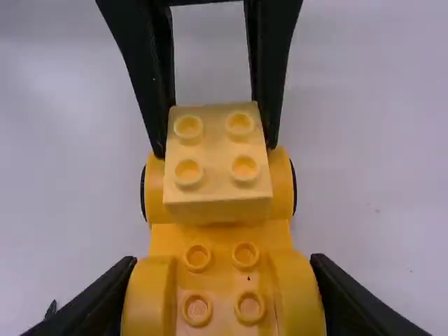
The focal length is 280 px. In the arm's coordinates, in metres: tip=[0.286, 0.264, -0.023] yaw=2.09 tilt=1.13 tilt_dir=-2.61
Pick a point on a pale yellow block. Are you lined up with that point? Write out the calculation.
Pale yellow block: pixel (218, 157)
Where the gripper would land if lowered straight down: (226, 272)
Error right in the picture ≈ -0.001 m
Error up in the picture ≈ 0.026 m
Picture right, in the arm's axes = (cos(yaw), sin(yaw)) = (cos(2.09), sin(2.09)) = (-0.496, 0.868)
Picture up, in the arm's axes = (-sin(yaw), cos(yaw)) = (-0.868, -0.496)
Move = error right · picture right + error up · picture up = -0.001 · (-0.496, 0.868) + 0.026 · (-0.868, -0.496) = (-0.022, -0.014) m
Goal = tip + move = (0.286, 0.264) + (-0.022, -0.014) = (0.264, 0.250) m
Length of the move = √((-0.022)² + (-0.014)²) = 0.026 m
Lined up (within 0.02 m)? 0.026 ≥ 0.02, so no
